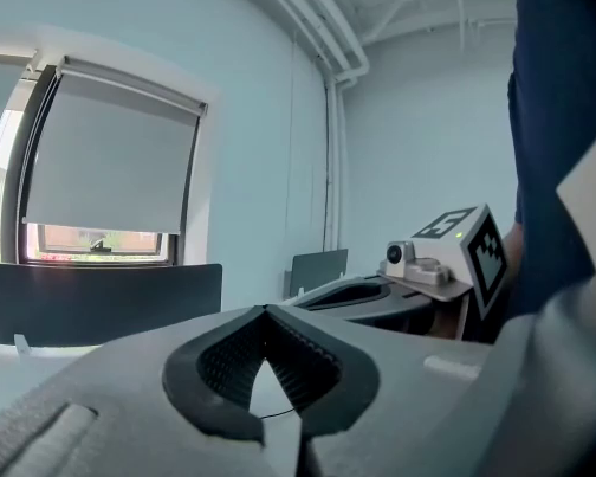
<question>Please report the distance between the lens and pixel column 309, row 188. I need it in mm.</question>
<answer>I'd estimate 1299 millimetres.</answer>
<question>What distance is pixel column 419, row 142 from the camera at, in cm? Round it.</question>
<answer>The depth is 134 centimetres.</answer>
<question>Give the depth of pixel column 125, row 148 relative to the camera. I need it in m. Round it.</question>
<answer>I'd estimate 0.48 metres.</answer>
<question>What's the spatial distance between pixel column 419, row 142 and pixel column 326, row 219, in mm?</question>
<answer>1097 millimetres</answer>
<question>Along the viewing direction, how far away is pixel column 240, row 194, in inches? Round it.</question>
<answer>Close to 31 inches.</answer>
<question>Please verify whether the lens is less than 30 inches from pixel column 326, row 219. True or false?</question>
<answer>false</answer>
